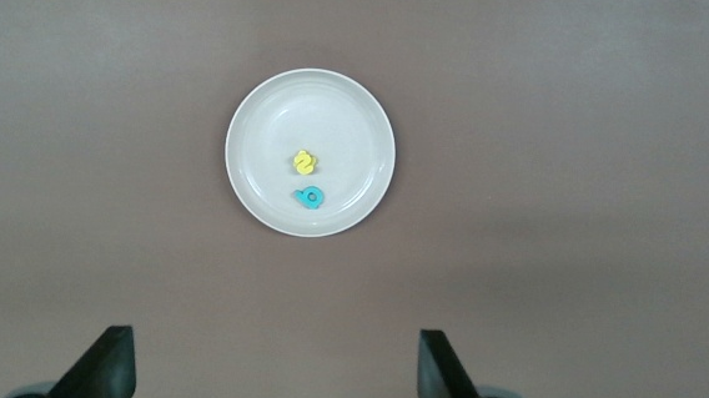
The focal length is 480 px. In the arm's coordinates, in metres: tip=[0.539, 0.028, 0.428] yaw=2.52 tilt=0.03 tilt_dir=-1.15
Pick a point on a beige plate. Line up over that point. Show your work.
Beige plate: pixel (264, 112)
Where the gripper would land: (310, 178)
Error right in the image ≈ -0.054 m
Error up in the image ≈ 0.079 m
Image right, in the arm's axes = (cos(yaw), sin(yaw)) = (cos(2.52), sin(2.52)) = (-0.813, 0.582)
Image up, in the arm's axes = (-sin(yaw), cos(yaw)) = (-0.582, -0.813)
Move = error right × image right + error up × image up = -0.054 × (-0.813, 0.582) + 0.079 × (-0.582, -0.813) = (-0.002, -0.096) m
Goal = tip + move = (0.539, 0.028) + (-0.002, -0.096) = (0.537, -0.068) m
Distance to move = √((-0.002)² + (-0.096)²) = 0.096 m
Lined up before the move (within 0.02 m)? 0.096 ≥ 0.02, so no
